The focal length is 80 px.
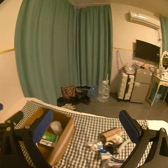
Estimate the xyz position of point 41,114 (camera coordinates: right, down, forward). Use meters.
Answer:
(-0.269, 0.187, 0.418)

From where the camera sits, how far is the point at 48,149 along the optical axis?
0.948 ft

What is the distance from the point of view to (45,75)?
1086 mm

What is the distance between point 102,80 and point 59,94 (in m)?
1.147

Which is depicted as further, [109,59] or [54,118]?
[109,59]

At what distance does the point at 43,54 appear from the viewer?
98.2 centimetres

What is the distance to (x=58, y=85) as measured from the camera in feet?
4.948

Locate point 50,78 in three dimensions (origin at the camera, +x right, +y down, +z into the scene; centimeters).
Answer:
(-54.3, -8.3, 120.5)

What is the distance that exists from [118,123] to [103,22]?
209.4 centimetres

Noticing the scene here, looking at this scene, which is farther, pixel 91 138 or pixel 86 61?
pixel 86 61

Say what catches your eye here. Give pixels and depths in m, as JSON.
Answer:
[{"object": "cup", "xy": [56, 127], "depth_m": 0.370}, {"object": "tan flat box", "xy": [112, 132], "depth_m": 0.351}, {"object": "cloth", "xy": [86, 125], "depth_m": 0.462}]

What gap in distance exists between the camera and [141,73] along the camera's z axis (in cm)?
127.9

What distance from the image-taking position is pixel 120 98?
5.278ft

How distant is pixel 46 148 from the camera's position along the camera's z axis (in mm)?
296

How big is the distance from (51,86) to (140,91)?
1.760 metres

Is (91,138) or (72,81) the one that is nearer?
(91,138)

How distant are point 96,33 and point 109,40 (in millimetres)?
370

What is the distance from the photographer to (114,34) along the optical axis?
4.990 ft
